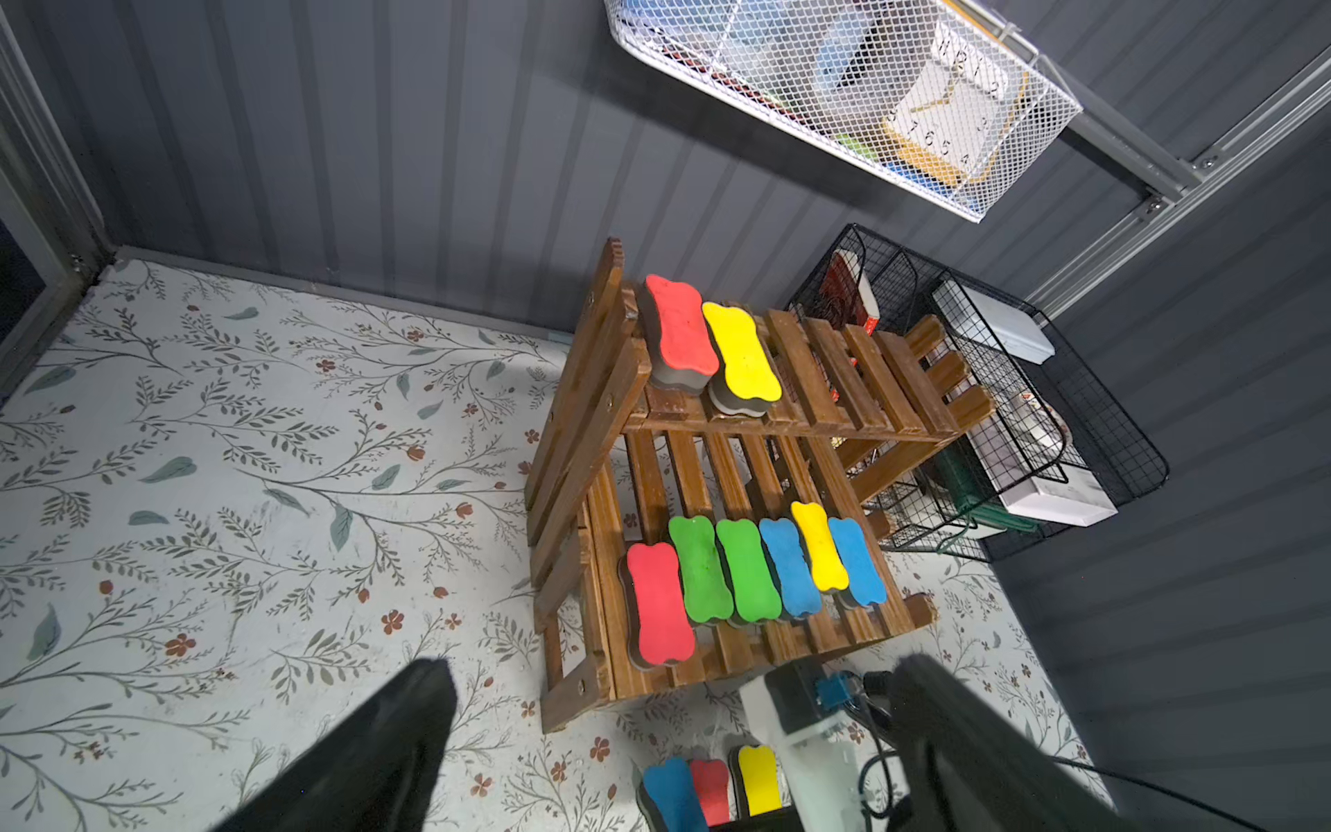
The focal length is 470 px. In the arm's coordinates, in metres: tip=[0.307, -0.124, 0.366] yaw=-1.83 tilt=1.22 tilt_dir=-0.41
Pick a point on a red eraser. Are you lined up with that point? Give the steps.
Red eraser: pixel (667, 643)
Where the gripper would land if lowered vertically: (487, 806)
Offset right in the picture ≈ 0.072 m
Offset up in the picture ≈ 0.065 m
Picture right, in the arm's axes = (cos(yaw), sin(yaw)) = (cos(-1.83), sin(-1.83)) = (-0.256, -0.967)
Picture up, in the arm's axes = (-sin(yaw), cos(yaw)) = (0.967, -0.256)
Move = offset right × picture right + offset up × picture up = 0.072 × (-0.256, -0.967) + 0.065 × (0.967, -0.256) = (0.044, -0.086) m
New position = tip + move = (0.307, -0.124) + (0.044, -0.086) = (0.351, -0.210) m
Length of the move = √(0.044² + (-0.086)²) = 0.097 m
Lined up (within 0.02 m)? 0.097 ≥ 0.02, so no
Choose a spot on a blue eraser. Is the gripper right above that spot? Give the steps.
Blue eraser: pixel (848, 535)
Where the gripper would land if lowered vertically: (487, 806)
Offset right in the picture ≈ 0.241 m
Offset up in the picture ≈ 0.165 m
Picture right, in the arm's axes = (cos(yaw), sin(yaw)) = (cos(-1.83), sin(-1.83)) = (-0.256, -0.967)
Picture up, in the arm's axes = (-sin(yaw), cos(yaw)) = (0.967, -0.256)
Move = offset right × picture right + offset up × picture up = 0.241 × (-0.256, -0.967) + 0.165 × (0.967, -0.256) = (0.098, -0.275) m
New position = tip + move = (0.307, -0.124) + (0.098, -0.275) = (0.405, -0.399) m
Length of the move = √(0.098² + (-0.275)²) = 0.292 m
Lined up (within 0.02 m)? 0.292 ≥ 0.02, so no
